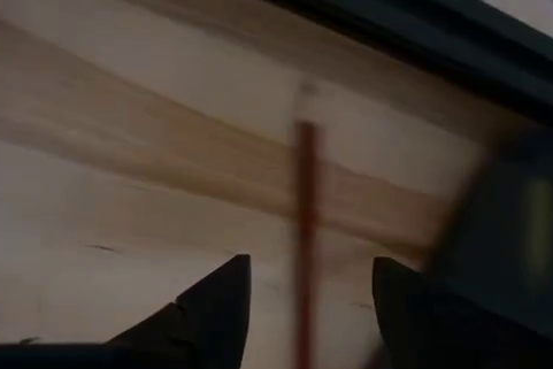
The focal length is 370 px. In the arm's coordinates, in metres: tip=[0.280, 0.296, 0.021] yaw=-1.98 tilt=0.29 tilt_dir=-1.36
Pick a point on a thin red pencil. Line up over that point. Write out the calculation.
Thin red pencil: at (308, 253)
Going straight down, the gripper lands at: (288, 246)
Gap right in the image ≈ 0.007 m
Gap up in the image ≈ -0.004 m
Image right, in the arm's axes = (cos(yaw), sin(yaw)) = (cos(-1.98), sin(-1.98)) = (-0.398, -0.917)
Image up, in the arm's axes = (-sin(yaw), cos(yaw)) = (0.917, -0.398)
Move = gap right × image right + gap up × image up = 0.007 × (-0.398, -0.917) + (-0.004) × (0.917, -0.398) = (-0.006, -0.005) m
New position = tip + move = (0.280, 0.296) + (-0.006, -0.005) = (0.274, 0.291) m
Distance to move = √((-0.006)² + (-0.005)²) = 0.008 m
Lined up to begin with (within 0.02 m)? 0.008 < 0.02, so yes
